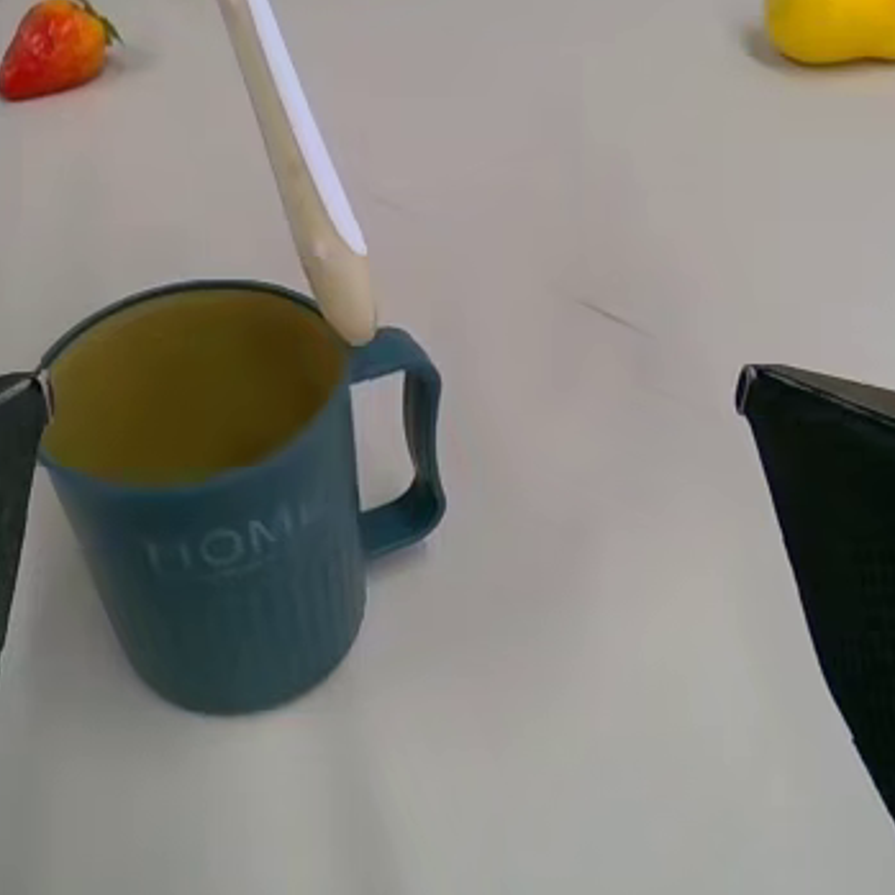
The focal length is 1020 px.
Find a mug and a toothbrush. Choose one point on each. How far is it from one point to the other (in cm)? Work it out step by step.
Mug: at (252, 516), depth ≈ 21.5 cm
Toothbrush: at (326, 229), depth ≈ 20.8 cm
Difference in the image plane ≈ 6.2 cm
Depth difference = 21.5 − 20.8 = 0.7 cm
Straight-line distance = √(difference in the image plane² + depth difference²) = √(6.2² + 0.7²) = 6.2 cm
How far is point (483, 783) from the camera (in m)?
0.24
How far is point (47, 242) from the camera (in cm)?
46.6
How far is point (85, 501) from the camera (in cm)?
21.6
